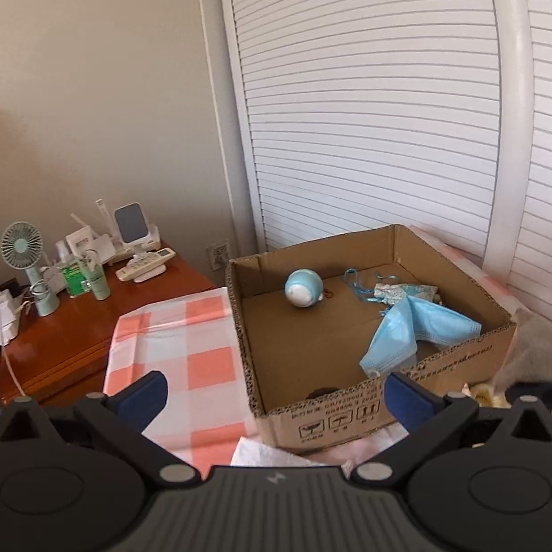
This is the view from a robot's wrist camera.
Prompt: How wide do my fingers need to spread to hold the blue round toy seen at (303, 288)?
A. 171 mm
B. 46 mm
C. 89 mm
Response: B

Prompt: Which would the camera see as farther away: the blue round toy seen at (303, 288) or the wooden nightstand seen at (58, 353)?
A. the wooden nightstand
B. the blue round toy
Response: A

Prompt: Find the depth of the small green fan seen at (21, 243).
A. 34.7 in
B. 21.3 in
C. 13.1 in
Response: B

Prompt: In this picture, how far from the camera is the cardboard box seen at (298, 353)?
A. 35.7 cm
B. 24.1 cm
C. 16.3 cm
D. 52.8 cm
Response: A

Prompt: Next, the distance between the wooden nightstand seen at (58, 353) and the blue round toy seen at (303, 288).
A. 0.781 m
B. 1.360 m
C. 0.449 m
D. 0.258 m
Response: C

